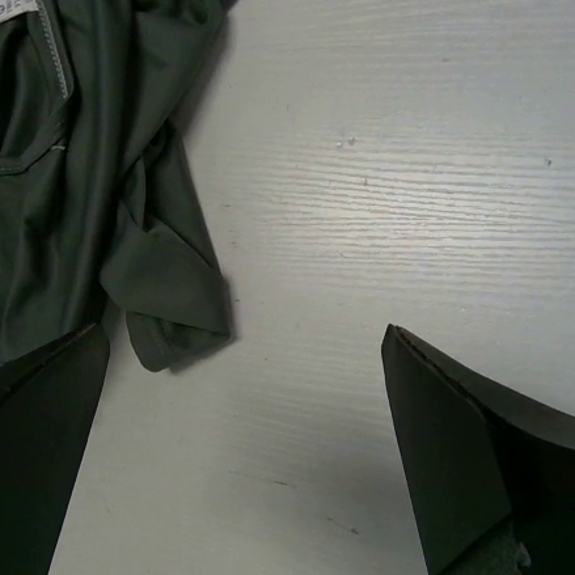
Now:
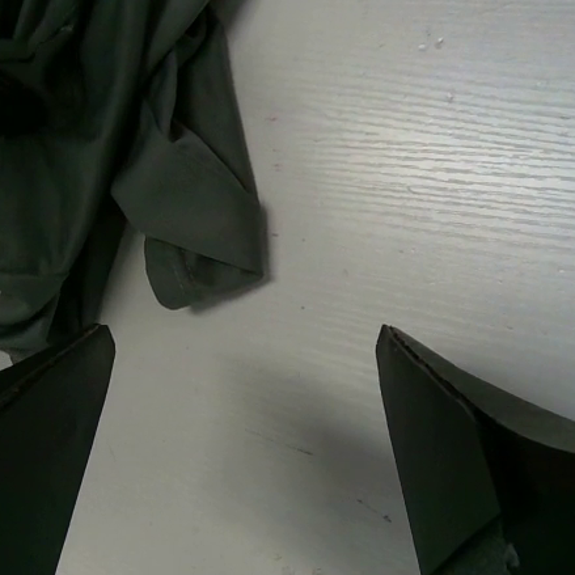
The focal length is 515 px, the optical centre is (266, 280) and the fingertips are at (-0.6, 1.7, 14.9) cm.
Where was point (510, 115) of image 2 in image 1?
[410, 193]
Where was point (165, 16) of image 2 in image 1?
[135, 129]
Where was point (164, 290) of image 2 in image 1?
[147, 355]
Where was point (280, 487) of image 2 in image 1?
[262, 517]
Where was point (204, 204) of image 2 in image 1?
[176, 281]
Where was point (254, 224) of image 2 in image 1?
[219, 293]
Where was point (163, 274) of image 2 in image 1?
[145, 342]
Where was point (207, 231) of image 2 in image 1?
[180, 302]
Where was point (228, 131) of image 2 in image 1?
[191, 219]
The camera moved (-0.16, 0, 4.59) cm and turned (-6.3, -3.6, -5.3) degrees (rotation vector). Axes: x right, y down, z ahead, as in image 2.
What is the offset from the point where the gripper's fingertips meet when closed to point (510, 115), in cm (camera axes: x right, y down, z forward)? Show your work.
Same point in image 1: (410, 193)
Lens distortion: small
With the camera's turn undone = (410, 193) rotated by (6.3, 3.6, 5.3) degrees = (460, 147)
Shift in x = 460 - 510 = -50 px
Pixels from centre = 460 - 266 = 194 px
Depth = (focal length · move right - pixels from centre · move ahead) / shift = (515 · (-0.16) - 194 · 4.59) / (-50) = (-82.4 - 890.46) / (-50) = -972.86 / (-50) = 19.5 cm
Right of the camera = (x - centre x) · depth / focal length = (510 - 266) · 19.5 / 515 = 9.2 cm
Down from the camera = (y - centre y) · depth / focal length = (115 - 280) · 19.5 / 515 = -6.2 cm
From the fingertips = (right, down, depth) - fingertips = (9.2, -6.2, 19.5) - (-0.6, 1.7, 14.9) = (9.8, -7.9, 4.6) cm
Would closing now pinch that exact spot? no
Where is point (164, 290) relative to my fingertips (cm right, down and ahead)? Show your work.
Same point in image 1: (147, 355)
Lens distortion: small
With the camera's turn undone = (147, 355) rotated by (6.3, 3.6, 5.3) degrees = (178, 288)
Shift in x = 178 - 164 = 14 px
Pixels from centre = 178 - 266 = -88 px
Depth = (focal length · move right - pixels from centre · move ahead) / shift = (515 · (-0.16) - (-88) · 4.59) / 14 = (-82.4 - (-403.92)) / 14 = 321.52 / 14 = 23.0 cm
Right of the camera = (x - centre x) · depth / focal length = (164 - 266) · 23.0 / 515 = -4.6 cm
Down from the camera = (y - centre y) · depth / focal length = (290 - 280) · 23.0 / 515 = 0.4 cm
From the fingertips = (right, down, depth) - fingertips = (-4.6, 0.4, 23.0) - (-0.6, 1.7, 14.9) = (-4.0, -1.3, 8.1) cm
Would closing now pinch that exact spot? no
